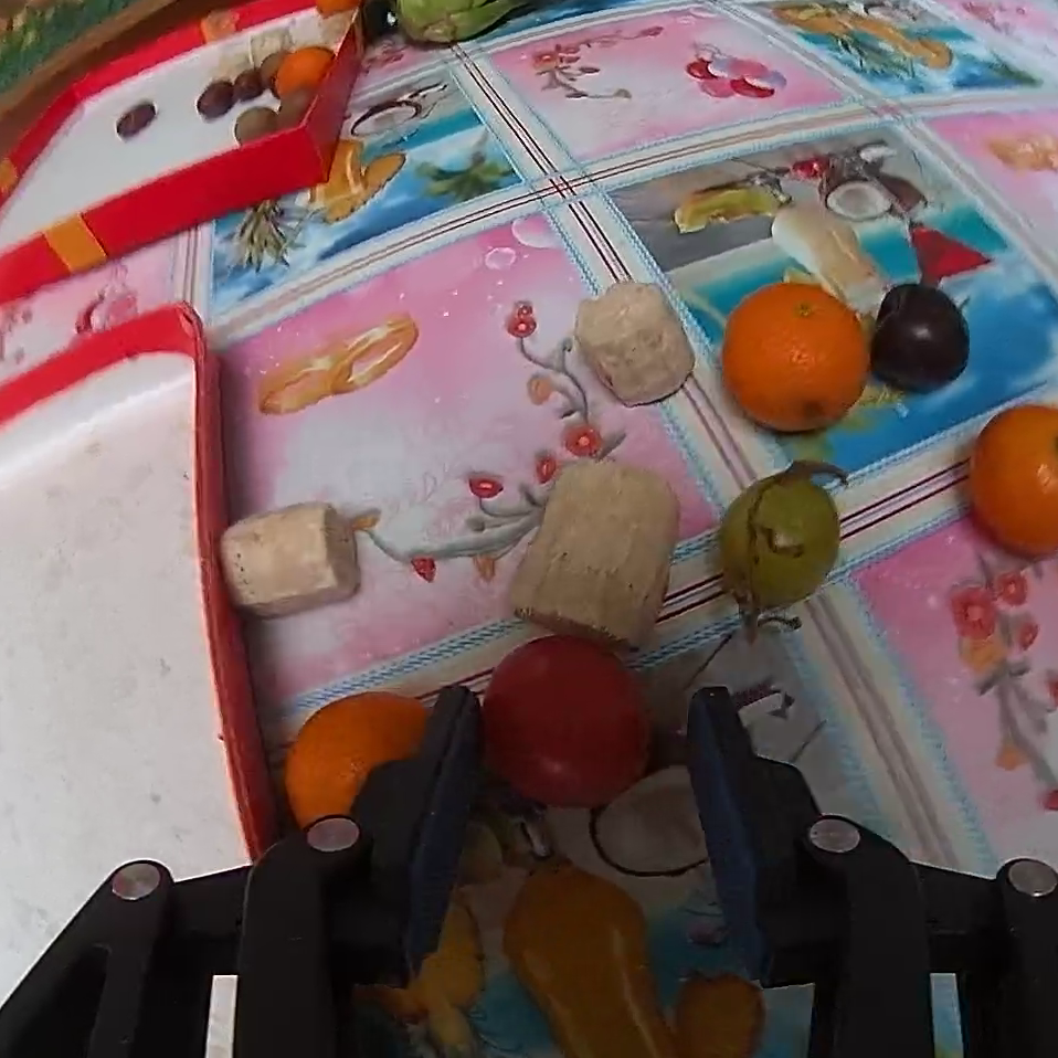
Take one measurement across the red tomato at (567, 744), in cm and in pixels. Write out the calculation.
Actual size ≈ 3.2 cm
Edge pixels: (567, 634), (567, 808)
Apparent size = 808 − 634 = 174 px
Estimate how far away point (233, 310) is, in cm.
21.1
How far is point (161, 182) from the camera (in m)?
0.214
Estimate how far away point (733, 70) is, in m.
0.245
